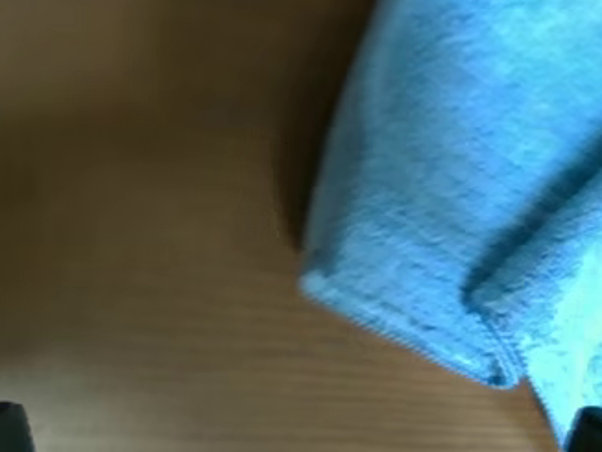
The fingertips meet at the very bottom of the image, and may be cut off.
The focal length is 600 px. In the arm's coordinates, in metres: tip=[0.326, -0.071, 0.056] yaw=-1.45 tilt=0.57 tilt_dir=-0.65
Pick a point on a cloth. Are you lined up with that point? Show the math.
Cloth: at (597, 192)
Where the gripper would land: (182, 335)
Gap right in the picture ≈ 0.138 m
Gap up in the picture ≈ 0.039 m
Picture right, in the arm's axes = (cos(yaw), sin(yaw)) = (cos(-1.45), sin(-1.45)) = (0.121, -0.993)
Picture up, in the arm's axes = (-sin(yaw), cos(yaw)) = (0.993, 0.121)
Move = gap right × picture right + gap up × picture up = 0.138 × (0.121, -0.993) + 0.039 × (0.993, 0.121) = (0.055, -0.132) m
New position = tip + move = (0.326, -0.071) + (0.055, -0.132) = (0.381, -0.203) m
Distance to move = √(0.055² + (-0.132)²) = 0.143 m
Lined up (within 0.02 m)? 0.143 ≥ 0.02, so no
